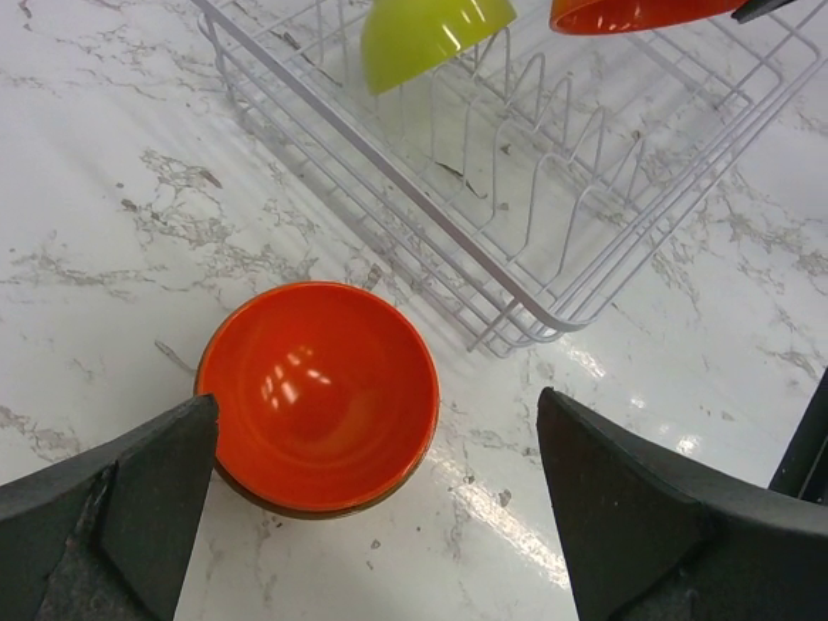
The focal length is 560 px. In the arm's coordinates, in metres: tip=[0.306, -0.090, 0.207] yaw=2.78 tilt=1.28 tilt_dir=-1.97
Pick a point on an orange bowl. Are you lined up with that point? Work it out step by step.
Orange bowl: at (318, 373)
Spot straight below the gripper: (348, 475)
Offset right in the picture ≈ -0.015 m
Offset up in the picture ≈ 0.054 m
Picture right, in the arm's axes = (cos(yaw), sin(yaw)) = (cos(2.78), sin(2.78)) = (-0.935, 0.354)
Picture up, in the arm's axes = (-sin(yaw), cos(yaw)) = (-0.354, -0.935)
Move = offset right * picture right + offset up * picture up = -0.015 * (-0.935, 0.354) + 0.054 * (-0.354, -0.935) = (-0.005, -0.056) m
New position = tip + move = (0.306, -0.090) + (-0.005, -0.056) = (0.301, -0.146) m
Distance to move = sqrt((-0.005)^2 + (-0.056)^2) = 0.056 m
Lined up (within 0.02 m)? 0.056 >= 0.02, so no
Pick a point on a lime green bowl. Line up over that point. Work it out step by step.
Lime green bowl: at (412, 31)
Spot straight below the gripper: (348, 475)
Offset right in the picture ≈ 0.034 m
Offset up in the picture ≈ 0.267 m
Picture right, in the arm's axes = (cos(yaw), sin(yaw)) = (cos(2.78), sin(2.78)) = (-0.935, 0.354)
Picture up, in the arm's axes = (-sin(yaw), cos(yaw)) = (-0.354, -0.935)
Move = offset right * picture right + offset up * picture up = 0.034 * (-0.935, 0.354) + 0.267 * (-0.354, -0.935) = (-0.126, -0.238) m
New position = tip + move = (0.306, -0.090) + (-0.126, -0.238) = (0.180, -0.328) m
Distance to move = sqrt((-0.126)^2 + (-0.238)^2) = 0.269 m
Lined up before moving (within 0.02 m)? 0.269 >= 0.02, so no
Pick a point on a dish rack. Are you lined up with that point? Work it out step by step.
Dish rack: at (517, 181)
Spot straight below the gripper: (348, 475)
Offset right in the picture ≈ 0.135 m
Offset up in the picture ≈ 0.242 m
Picture right, in the arm's axes = (cos(yaw), sin(yaw)) = (cos(2.78), sin(2.78)) = (-0.935, 0.354)
Picture up, in the arm's axes = (-sin(yaw), cos(yaw)) = (-0.354, -0.935)
Move = offset right * picture right + offset up * picture up = 0.135 * (-0.935, 0.354) + 0.242 * (-0.354, -0.935) = (-0.212, -0.178) m
New position = tip + move = (0.306, -0.090) + (-0.212, -0.178) = (0.094, -0.268) m
Distance to move = sqrt((-0.212)^2 + (-0.178)^2) = 0.277 m
Lined up (within 0.02 m)? 0.277 >= 0.02, so no
